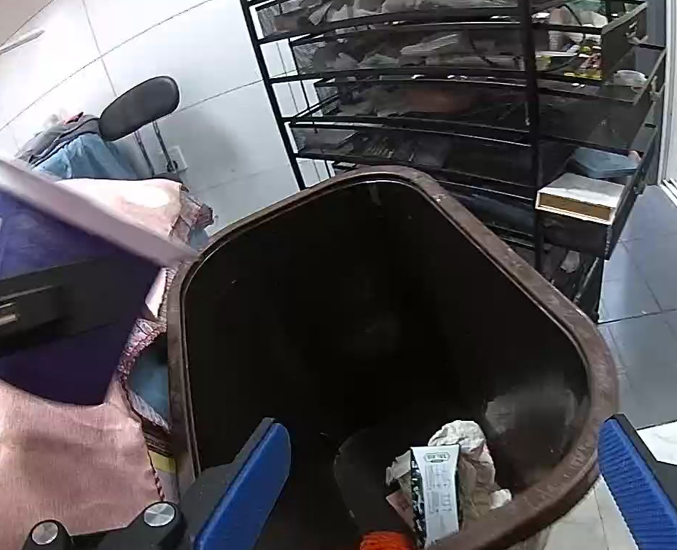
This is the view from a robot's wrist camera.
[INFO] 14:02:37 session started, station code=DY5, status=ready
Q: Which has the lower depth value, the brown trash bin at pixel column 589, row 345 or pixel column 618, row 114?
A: The brown trash bin at pixel column 589, row 345.
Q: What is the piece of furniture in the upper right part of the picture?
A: It is a black rack with several levels of mesh shelves or drawers holding assorted items.
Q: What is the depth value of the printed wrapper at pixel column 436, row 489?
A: 35.6 centimetres.
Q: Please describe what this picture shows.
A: The picture shows a view down into a dark brown bin containing a few discarded items, with blue gripper fingers at the bottom, pink fabric on the left and a black storage rack behind.
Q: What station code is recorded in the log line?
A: The recorded station code is DY5.
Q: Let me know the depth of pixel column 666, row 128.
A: 110.5 centimetres.
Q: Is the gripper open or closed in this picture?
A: The gripper is open, with its two fingers spread apart.
